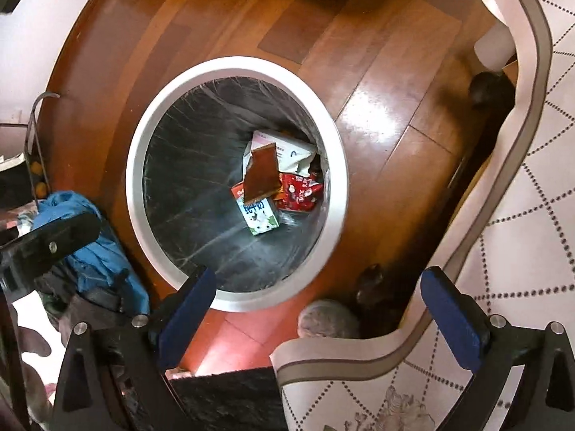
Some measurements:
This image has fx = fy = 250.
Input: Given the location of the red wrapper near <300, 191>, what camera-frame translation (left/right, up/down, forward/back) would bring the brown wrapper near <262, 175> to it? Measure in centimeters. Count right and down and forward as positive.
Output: [5.3, 2.2, 0.9]
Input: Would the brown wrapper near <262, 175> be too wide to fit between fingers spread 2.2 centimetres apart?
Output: Yep.
